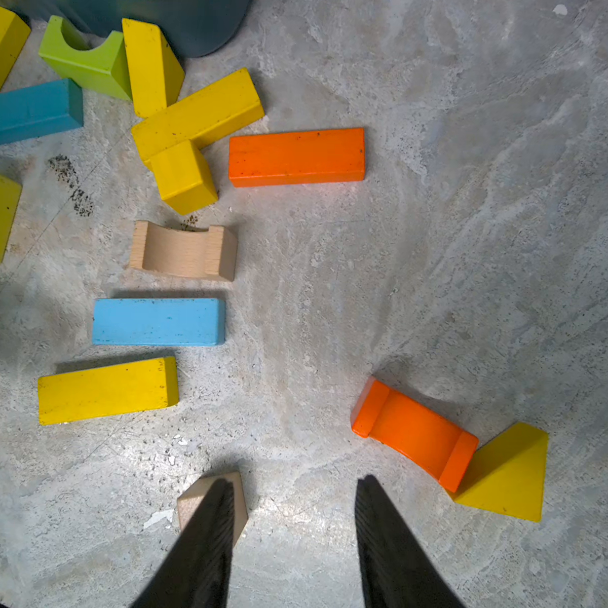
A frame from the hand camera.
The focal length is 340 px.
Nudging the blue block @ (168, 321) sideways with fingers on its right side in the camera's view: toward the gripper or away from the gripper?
away from the gripper

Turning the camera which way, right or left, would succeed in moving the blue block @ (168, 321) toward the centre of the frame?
left

